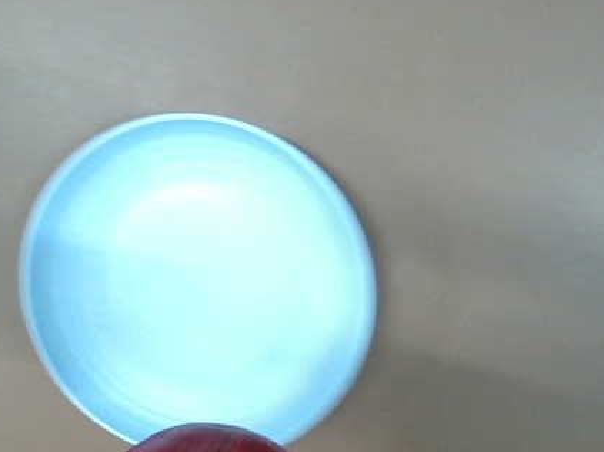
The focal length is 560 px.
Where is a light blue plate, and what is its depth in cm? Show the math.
Position in the image: (197, 271)
Opposite edges: (20, 276), (373, 280)
Size in the image = sqrt((373 - 20)**2 + (280 - 276)**2) = 353 px
Real size ~ 20.0 cm
Depth = focal length * real size / size in the image = 560 * 20.0 / 353 = 31.7 cm
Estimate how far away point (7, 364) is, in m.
0.368
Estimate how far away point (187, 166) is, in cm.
30.5
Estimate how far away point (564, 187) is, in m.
0.285
